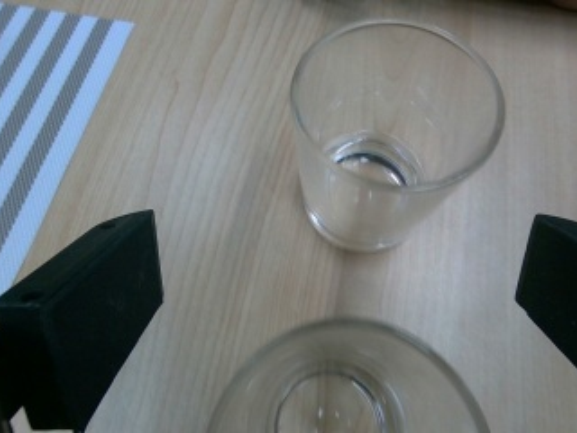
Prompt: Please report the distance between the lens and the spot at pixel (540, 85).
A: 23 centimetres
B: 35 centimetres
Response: A

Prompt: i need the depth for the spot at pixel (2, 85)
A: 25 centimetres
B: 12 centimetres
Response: A

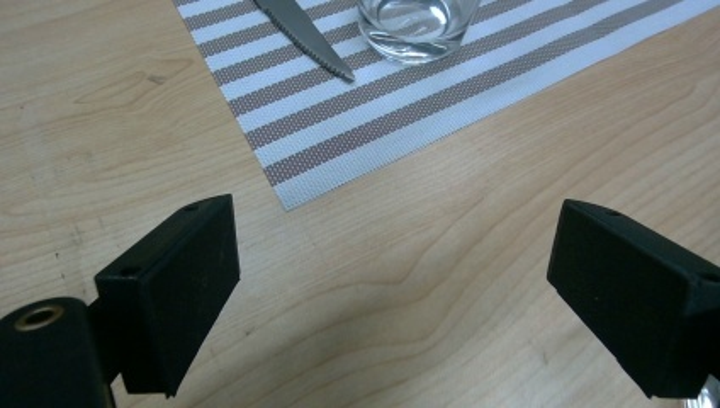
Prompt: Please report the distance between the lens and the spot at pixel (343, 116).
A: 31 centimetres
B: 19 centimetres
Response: B

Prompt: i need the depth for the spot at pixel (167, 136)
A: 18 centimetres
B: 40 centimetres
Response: A

